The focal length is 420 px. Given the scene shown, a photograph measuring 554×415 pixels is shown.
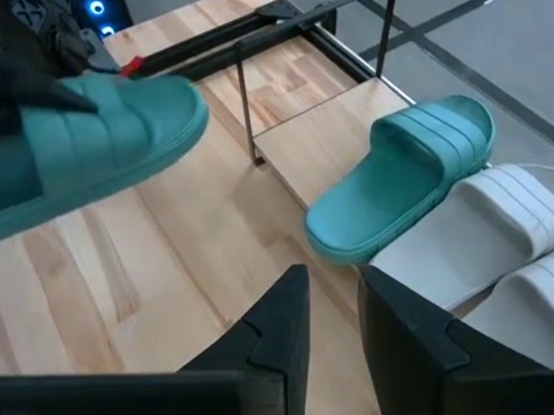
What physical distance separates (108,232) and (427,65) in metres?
1.889

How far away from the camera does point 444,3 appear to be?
226.2cm

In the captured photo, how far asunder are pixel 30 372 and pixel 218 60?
0.477 meters

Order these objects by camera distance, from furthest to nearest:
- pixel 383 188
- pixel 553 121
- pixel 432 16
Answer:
pixel 432 16 > pixel 553 121 > pixel 383 188

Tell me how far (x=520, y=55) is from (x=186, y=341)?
2.202m

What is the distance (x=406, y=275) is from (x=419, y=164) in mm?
124

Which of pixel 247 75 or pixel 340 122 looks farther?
pixel 247 75

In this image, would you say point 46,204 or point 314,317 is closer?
point 46,204

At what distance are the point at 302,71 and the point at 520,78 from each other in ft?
5.633

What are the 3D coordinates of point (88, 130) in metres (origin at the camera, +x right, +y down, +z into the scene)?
(-0.130, -0.054, 0.302)

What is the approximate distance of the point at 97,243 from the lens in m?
0.509

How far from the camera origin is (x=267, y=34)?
0.449 m

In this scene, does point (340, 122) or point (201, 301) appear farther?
point (340, 122)

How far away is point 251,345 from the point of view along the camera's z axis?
67 mm

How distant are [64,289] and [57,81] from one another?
10.41 inches

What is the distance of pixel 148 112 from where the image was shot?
33.4cm

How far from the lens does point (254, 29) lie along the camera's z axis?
708mm

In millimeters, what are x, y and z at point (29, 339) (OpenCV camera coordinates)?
(-255, 136, 451)

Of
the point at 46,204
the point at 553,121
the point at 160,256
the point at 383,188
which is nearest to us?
the point at 46,204

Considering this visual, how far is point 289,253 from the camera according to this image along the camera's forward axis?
0.485m

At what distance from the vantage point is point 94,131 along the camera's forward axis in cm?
30.3

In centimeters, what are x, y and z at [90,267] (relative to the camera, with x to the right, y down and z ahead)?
(-21.0, 6.8, 49.1)

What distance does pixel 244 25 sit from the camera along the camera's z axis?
0.696 meters
